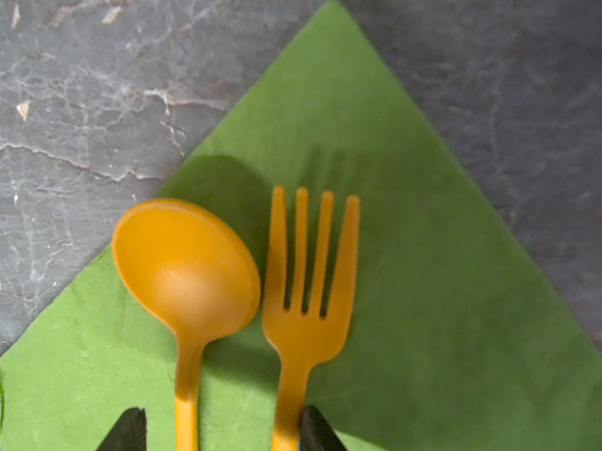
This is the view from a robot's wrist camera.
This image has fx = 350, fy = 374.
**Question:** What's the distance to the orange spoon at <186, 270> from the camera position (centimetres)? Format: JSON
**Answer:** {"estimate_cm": 8.4}

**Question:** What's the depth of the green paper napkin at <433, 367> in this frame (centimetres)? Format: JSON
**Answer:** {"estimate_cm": 9.4}

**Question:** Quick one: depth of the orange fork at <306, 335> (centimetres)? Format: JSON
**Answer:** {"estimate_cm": 9.0}

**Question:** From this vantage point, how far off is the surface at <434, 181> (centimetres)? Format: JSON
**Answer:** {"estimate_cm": 8.3}

